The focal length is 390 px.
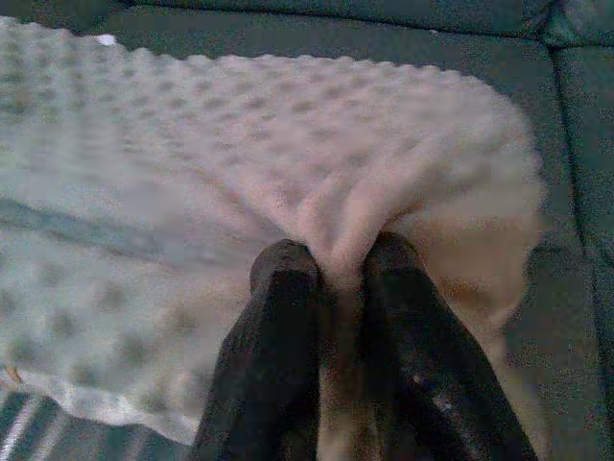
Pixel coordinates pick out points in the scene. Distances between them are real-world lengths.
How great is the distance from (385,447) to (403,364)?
1.9 centimetres

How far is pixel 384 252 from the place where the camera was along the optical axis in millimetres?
80

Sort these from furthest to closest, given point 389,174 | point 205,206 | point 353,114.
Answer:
point 353,114 → point 205,206 → point 389,174

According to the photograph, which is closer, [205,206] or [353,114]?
[205,206]

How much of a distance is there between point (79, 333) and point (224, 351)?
0.185 feet

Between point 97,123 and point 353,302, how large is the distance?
0.540 feet

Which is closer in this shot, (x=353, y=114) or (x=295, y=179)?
(x=295, y=179)

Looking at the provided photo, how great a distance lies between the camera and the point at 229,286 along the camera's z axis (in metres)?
0.104

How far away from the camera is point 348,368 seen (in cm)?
8.3

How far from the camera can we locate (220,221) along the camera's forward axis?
114 millimetres

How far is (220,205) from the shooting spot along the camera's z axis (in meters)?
0.118

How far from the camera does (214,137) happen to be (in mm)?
162

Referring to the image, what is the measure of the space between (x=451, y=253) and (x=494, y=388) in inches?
1.88

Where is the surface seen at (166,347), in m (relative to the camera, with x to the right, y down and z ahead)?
(-0.034, 0.029, 0.095)

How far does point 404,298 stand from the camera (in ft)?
0.219

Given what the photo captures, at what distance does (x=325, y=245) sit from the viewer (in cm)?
8.3

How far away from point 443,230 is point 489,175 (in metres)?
0.036

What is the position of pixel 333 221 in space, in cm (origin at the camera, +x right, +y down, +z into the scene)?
(0.6, -0.1, 8.6)

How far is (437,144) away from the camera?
11.7 centimetres

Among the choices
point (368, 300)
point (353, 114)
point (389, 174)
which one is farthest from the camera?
point (353, 114)

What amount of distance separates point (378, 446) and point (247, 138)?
4.70 inches

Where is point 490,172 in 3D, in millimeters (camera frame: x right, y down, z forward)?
(58, -17, 123)

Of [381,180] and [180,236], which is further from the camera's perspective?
[180,236]
